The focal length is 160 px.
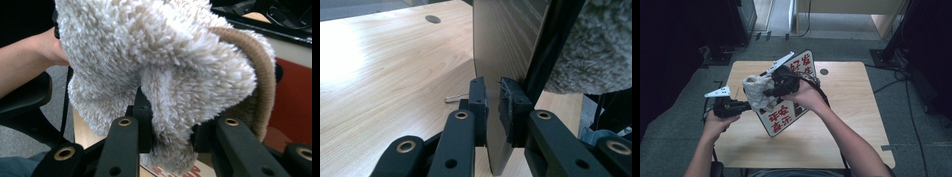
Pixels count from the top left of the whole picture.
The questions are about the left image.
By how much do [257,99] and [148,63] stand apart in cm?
5.4

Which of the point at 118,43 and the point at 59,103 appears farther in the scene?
the point at 59,103

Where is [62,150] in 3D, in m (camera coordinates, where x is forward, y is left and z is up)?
(0.058, 0.034, -0.023)

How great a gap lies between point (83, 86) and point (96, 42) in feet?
0.121

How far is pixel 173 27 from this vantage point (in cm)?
6.1

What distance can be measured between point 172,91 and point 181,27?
0.089 feet

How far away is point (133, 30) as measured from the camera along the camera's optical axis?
0.065m

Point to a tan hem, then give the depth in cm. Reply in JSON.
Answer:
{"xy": [257, 66], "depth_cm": 6.5}

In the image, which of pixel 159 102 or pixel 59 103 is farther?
pixel 59 103

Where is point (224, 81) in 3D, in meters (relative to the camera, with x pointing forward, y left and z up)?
(0.061, -0.027, 0.003)

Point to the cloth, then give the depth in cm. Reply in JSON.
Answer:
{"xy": [165, 58], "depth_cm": 6.6}

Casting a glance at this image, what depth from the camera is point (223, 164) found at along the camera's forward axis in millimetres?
66

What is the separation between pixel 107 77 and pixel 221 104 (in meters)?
0.058

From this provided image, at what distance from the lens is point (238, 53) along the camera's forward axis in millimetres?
63

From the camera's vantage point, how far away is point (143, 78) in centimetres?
8.2

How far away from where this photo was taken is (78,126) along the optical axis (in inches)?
14.99

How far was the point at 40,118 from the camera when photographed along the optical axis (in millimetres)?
413

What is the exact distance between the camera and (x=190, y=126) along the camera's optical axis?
75 mm
